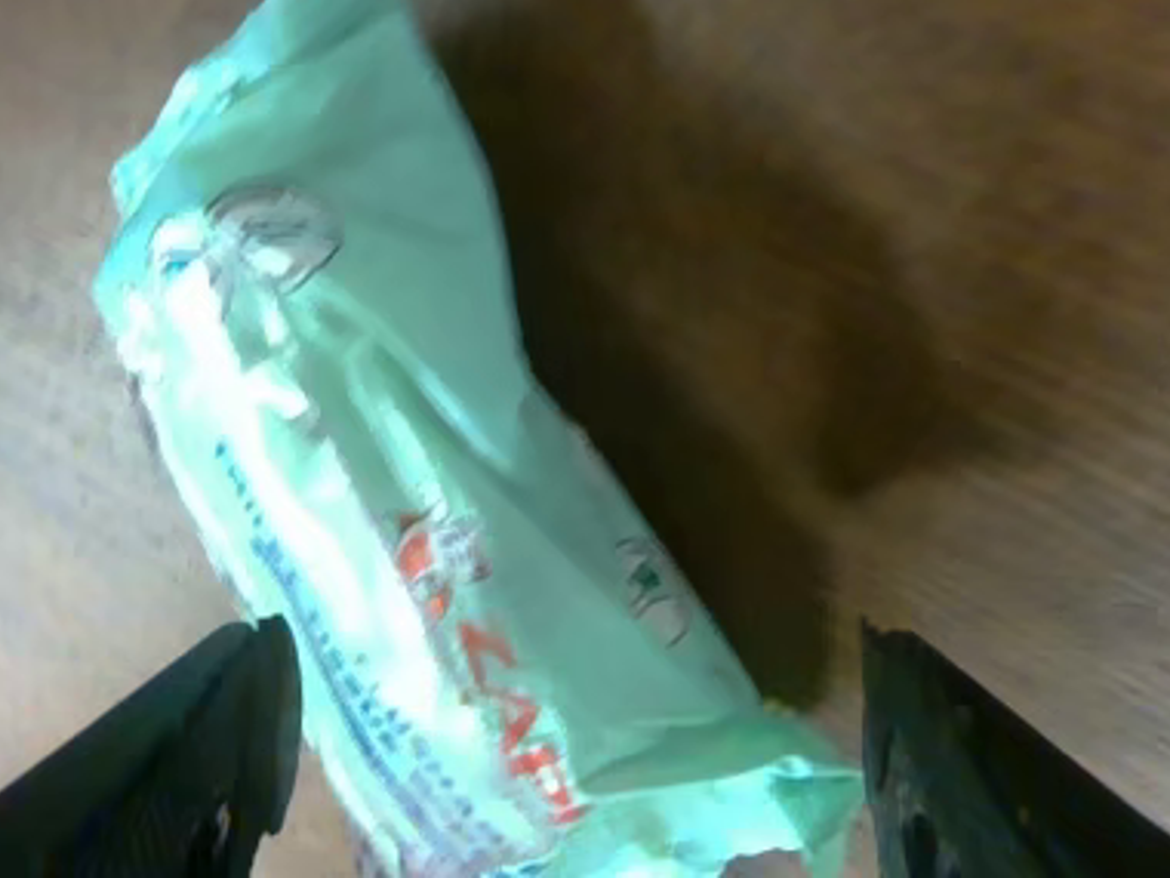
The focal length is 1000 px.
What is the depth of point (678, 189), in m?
0.11
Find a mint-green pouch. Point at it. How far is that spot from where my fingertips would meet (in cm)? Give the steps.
Where the fingertips would meet: at (555, 687), depth ≈ 9.5 cm
Mint-green pouch: at (549, 740), depth ≈ 10.0 cm
Forward = object depth - fingertip depth = 10.0 - 9.5 = 0.5 cm
Right of the fingertips ≈ -0.1 cm
Down from the fingertips ≈ 0.7 cm
Distance = √(forward² + right² + down²) = √(0.5² + (-0.1)² + 0.7²) = 0.9 cm
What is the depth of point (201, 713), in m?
0.08
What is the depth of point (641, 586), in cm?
10.8
